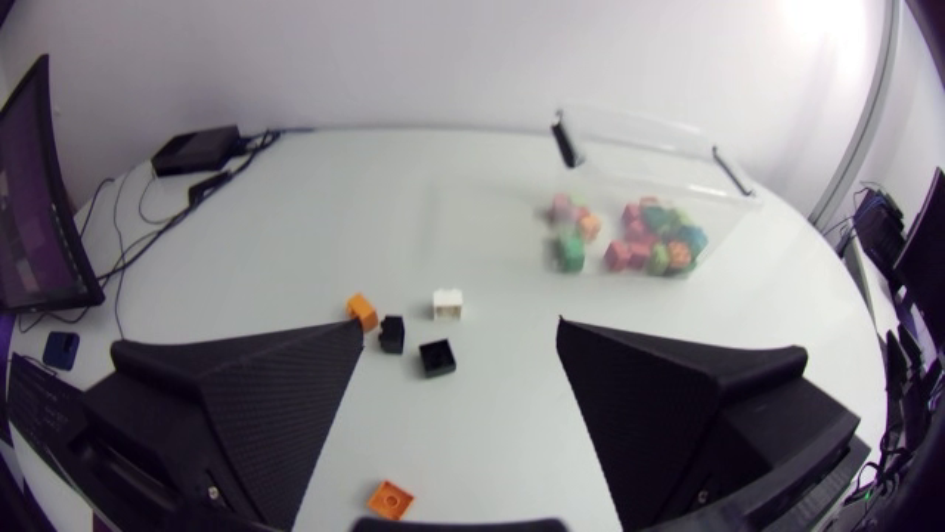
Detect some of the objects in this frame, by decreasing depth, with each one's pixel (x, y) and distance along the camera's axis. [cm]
1. pink block: [561, 210]; 46.3 cm
2. green block: [572, 247]; 40.6 cm
3. green block: [659, 260]; 40.3 cm
4. pink block: [617, 254]; 40.0 cm
5. pink block: [640, 253]; 39.4 cm
6. pink block: [637, 231]; 36.1 cm
7. white plastic block: [446, 303]; 36.0 cm
8. orange plastic block: [359, 308]; 34.9 cm
9. pink block: [632, 212]; 33.5 cm
10. black plastic block: [392, 336]; 32.9 cm
11. black plastic block: [439, 359]; 32.3 cm
12. clear plastic box: [640, 195]; 31.2 cm
13. orange plastic block: [390, 501]; 22.6 cm

